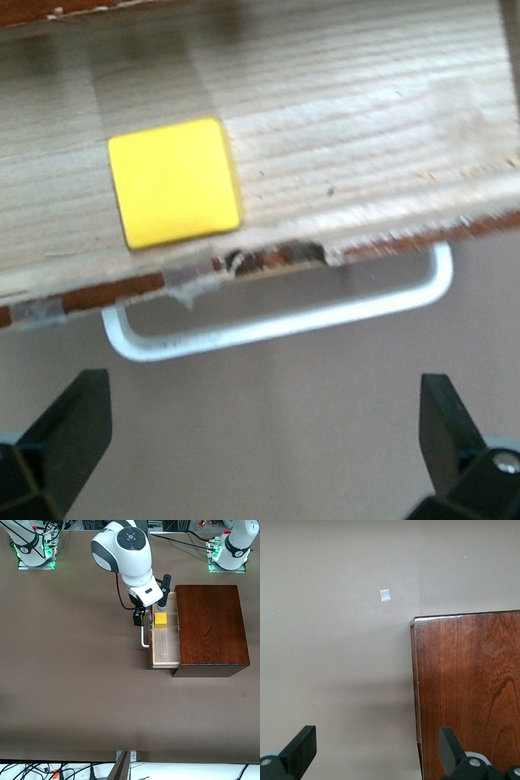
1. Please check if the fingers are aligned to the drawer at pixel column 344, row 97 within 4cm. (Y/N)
N.
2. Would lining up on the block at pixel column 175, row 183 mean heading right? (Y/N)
N.
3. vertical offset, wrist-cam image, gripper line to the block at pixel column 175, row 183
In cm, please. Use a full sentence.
The vertical component of the block at pixel column 175, row 183's offset from the gripper axis, in the wrist image, is 5.7cm up.
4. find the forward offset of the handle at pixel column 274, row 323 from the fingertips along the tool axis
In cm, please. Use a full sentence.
Moving straight along its axis, the tool tip reaches the level of the handle at pixel column 274, row 323 after 8.5cm.
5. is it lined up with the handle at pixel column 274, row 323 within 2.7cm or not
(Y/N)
Y.
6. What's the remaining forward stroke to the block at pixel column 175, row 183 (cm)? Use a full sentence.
For the fingertips to be even with the block at pixel column 175, row 183, the arm must advance 7.1cm.
